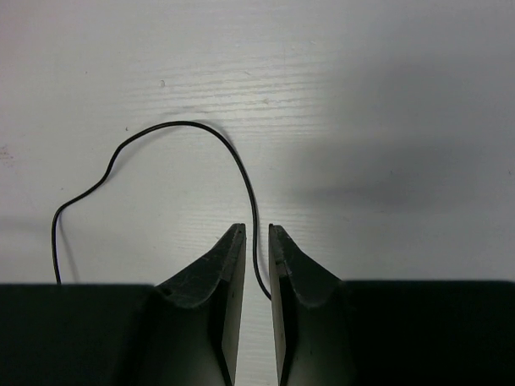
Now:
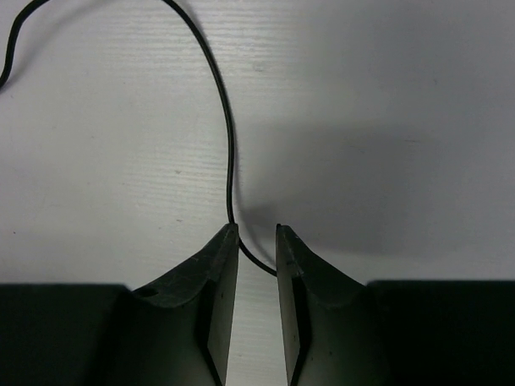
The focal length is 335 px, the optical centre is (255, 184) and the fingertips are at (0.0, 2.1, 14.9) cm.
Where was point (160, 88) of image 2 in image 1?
[206, 181]
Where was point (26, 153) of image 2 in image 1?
[112, 228]
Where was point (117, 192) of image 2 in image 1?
[174, 253]
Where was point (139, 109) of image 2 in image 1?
[192, 196]
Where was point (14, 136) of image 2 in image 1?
[105, 216]
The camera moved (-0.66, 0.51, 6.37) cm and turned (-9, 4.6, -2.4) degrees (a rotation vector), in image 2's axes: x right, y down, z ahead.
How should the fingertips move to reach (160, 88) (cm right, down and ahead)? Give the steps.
Match in image 1: (206, 181)
Lens distortion: small
With the camera's turn undone = (206, 181) rotated by (9, -4.6, 2.4) degrees = (178, 125)
Shift in y = 125 - 88 = 37 px
Pixels from centre = 125 - 184 = -59 px
Depth = (focal length * move down - pixels from centre * move ahead) / shift = (335 * 0.51 - (-59) * 6.37) / 37 = (170.85 - (-375.83)) / 37 = 546.68 / 37 = 14.8 cm
Right of the camera = (x - centre x) * depth / focal length = (160 - 255) * 14.8 / 335 = -4.2 cm
Down from the camera = (y - centre y) * depth / focal length = (88 - 184) * 14.8 / 335 = -4.2 cm
Offset = (right, down, depth) - fingertips = (-4.2, -4.2, 14.8) - (0.0, 2.1, 14.9) = (-4.2, -6.3, -0.1) cm
Between the fingers? no
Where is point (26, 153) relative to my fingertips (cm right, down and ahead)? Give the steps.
Match in image 1: (112, 228)
Lens distortion: small
With the camera's turn undone = (112, 228) rotated by (9, -4.6, 2.4) degrees = (79, 169)
Shift in x = 79 - 26 = 53 px
Pixels from centre = 79 - 255 = -176 px
Depth = (focal length * move right - pixels from centre * move ahead) / shift = (335 * (-0.66) - (-176) * 6.37) / 53 = (-221.1 - (-1121.12)) / 53 = 900.02 / 53 = 17.0 cm
Right of the camera ~ -11.8 cm
Down from the camera ~ -1.6 cm
Offset = (right, down, depth) - fingertips = (-11.8, -1.6, 17.0) - (0.0, 2.1, 14.9) = (-11.8, -3.7, 2.1) cm
Between the fingers? no
